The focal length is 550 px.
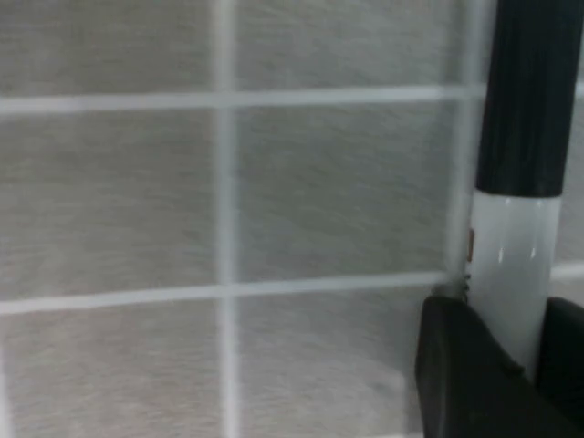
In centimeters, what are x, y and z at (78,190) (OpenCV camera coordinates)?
(-3.9, -0.7, 10.6)

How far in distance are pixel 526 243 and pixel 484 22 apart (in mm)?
42

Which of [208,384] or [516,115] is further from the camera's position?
[208,384]

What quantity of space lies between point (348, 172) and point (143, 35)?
0.150 feet

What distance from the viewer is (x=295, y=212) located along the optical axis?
0.11 m

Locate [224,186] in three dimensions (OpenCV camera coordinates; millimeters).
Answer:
(-12, -8, 108)

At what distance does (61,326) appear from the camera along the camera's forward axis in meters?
0.11

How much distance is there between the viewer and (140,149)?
0.10 m

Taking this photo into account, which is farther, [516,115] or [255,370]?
[255,370]

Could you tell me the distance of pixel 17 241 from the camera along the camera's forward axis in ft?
0.35

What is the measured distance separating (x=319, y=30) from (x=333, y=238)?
4.0 cm

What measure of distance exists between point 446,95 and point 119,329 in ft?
0.26

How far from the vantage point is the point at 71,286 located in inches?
4.32

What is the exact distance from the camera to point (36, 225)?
0.349ft

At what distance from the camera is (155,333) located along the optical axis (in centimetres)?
11.4

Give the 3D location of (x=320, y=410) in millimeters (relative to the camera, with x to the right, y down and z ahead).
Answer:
(8, 40, 121)

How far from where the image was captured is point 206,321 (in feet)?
0.37

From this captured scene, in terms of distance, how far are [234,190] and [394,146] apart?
3.3 centimetres

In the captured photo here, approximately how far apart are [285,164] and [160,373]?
0.166 ft

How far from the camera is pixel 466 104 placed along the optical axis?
10.9cm
